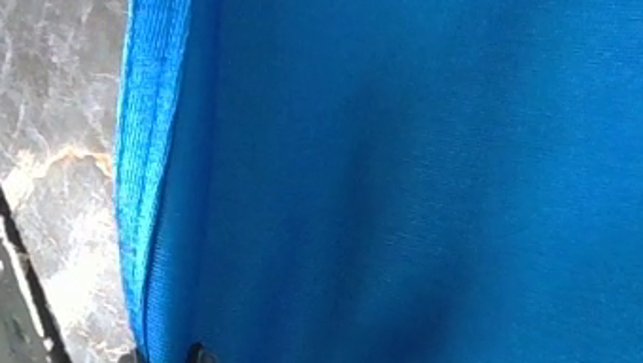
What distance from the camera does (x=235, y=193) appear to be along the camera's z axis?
146 millimetres

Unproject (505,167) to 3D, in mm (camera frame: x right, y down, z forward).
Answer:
(32, -2, 153)

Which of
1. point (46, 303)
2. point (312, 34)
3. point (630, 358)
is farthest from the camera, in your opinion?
point (46, 303)

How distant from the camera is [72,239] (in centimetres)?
24.0

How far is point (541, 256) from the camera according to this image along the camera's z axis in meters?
0.147

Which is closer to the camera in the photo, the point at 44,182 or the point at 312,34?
the point at 312,34

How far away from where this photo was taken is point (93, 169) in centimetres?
23.7

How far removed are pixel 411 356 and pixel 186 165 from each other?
0.203 ft

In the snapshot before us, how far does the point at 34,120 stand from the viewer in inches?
10.46

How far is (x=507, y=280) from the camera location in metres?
0.151

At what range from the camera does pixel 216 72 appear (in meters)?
0.140

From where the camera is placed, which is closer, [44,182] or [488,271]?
[488,271]

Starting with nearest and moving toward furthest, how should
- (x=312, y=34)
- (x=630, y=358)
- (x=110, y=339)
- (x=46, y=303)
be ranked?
(x=630, y=358), (x=312, y=34), (x=110, y=339), (x=46, y=303)

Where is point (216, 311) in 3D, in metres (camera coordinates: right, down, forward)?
(-0.019, 0.024, 0.148)

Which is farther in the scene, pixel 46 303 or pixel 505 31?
pixel 46 303

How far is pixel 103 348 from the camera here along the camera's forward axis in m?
0.221

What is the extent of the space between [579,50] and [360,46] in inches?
1.48

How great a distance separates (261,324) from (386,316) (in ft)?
0.080

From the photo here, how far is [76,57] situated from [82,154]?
32 millimetres

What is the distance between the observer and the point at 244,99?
14.8 cm

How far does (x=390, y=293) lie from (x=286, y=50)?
0.050 m

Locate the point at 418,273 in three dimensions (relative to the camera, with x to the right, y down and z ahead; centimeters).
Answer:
(1.8, 1.8, 15.9)
